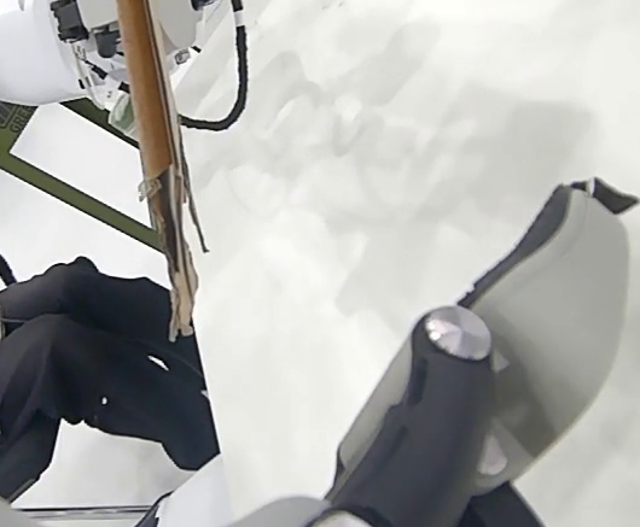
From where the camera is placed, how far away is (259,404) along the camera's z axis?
0.382m

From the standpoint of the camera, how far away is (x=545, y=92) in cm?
30.5

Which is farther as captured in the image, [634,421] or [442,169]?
[442,169]

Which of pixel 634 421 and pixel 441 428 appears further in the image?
pixel 634 421

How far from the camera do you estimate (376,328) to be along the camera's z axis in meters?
0.335

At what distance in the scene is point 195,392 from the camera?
3.486 ft

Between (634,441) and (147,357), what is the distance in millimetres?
863

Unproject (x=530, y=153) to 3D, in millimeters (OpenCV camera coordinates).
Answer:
(96, -52, 300)

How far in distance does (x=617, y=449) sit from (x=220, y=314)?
0.275 metres

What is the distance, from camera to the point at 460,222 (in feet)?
1.038

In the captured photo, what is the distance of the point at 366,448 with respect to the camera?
0.266 feet

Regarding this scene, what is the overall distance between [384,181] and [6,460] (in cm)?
82.5

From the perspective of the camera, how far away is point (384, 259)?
34.5cm

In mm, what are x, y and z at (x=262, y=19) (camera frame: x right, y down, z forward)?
(-56, -248, 578)

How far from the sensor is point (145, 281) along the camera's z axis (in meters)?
1.052

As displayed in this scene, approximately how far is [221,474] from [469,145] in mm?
591

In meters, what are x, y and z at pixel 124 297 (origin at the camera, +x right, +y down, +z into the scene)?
(-0.341, 0.067, 1.000)

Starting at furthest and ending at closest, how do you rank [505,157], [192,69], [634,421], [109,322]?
[109,322], [192,69], [505,157], [634,421]

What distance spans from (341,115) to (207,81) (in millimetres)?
262

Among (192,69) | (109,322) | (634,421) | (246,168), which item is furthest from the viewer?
(109,322)

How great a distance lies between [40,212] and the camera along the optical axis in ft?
8.586

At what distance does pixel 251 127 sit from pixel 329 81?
94 millimetres

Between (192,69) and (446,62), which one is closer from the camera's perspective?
(446,62)
